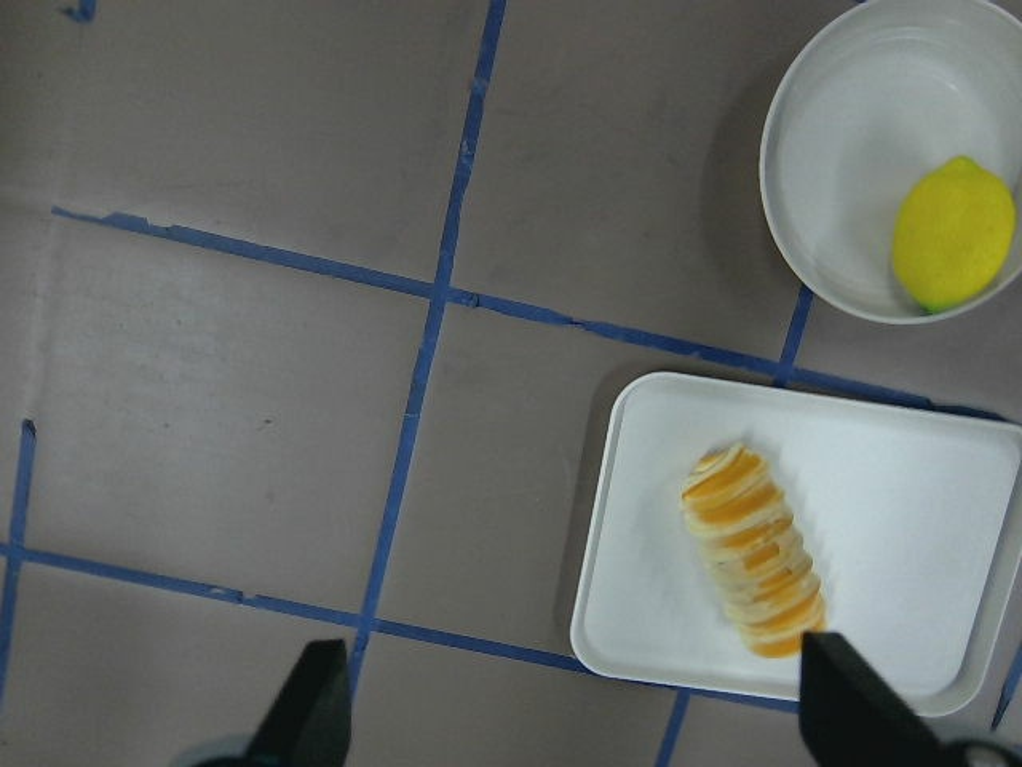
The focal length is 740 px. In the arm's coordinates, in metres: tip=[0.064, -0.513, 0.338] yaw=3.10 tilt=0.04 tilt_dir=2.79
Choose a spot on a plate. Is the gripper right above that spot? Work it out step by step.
Plate: pixel (903, 496)
Where the gripper would land: (516, 408)
Error right in the image ≈ 0.268 m
Error up in the image ≈ -0.069 m
Image right, in the arm's axes = (cos(yaw), sin(yaw)) = (cos(3.10), sin(3.10)) = (-0.999, 0.042)
Image up, in the arm's axes = (-sin(yaw), cos(yaw)) = (-0.042, -0.999)
Move = error right · image right + error up · image up = 0.268 · (-0.999, 0.042) + (-0.069) · (-0.042, -0.999) = (-0.265, 0.080) m
New position = tip + move = (0.064, -0.513) + (-0.265, 0.080) = (-0.201, -0.433) m
Length of the move = √((-0.265)² + 0.080²) = 0.277 m
Lined up (within 0.02 m)? 0.277 ≥ 0.02, so no
